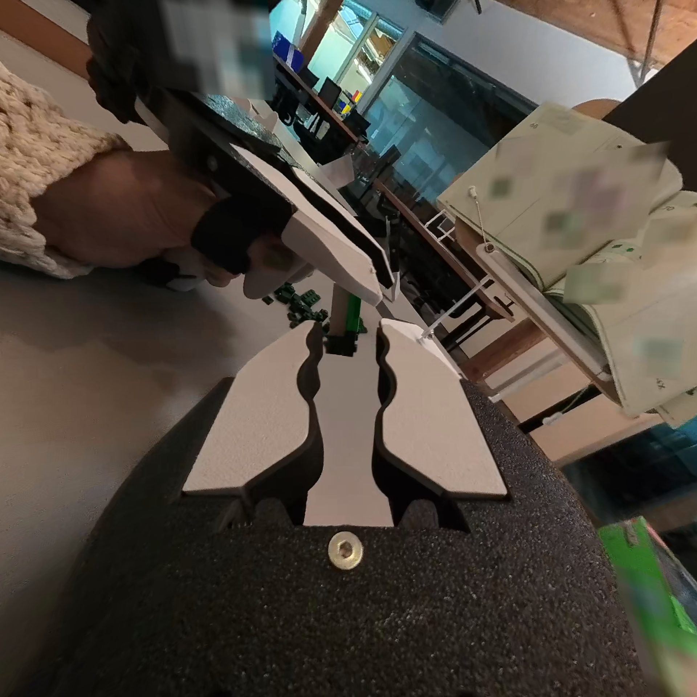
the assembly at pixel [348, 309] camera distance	16.0 centimetres
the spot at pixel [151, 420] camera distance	13.8 centimetres
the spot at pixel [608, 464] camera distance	294.3 centimetres
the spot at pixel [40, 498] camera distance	9.9 centimetres
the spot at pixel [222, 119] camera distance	12.8 centimetres
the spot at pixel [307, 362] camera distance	9.9 centimetres
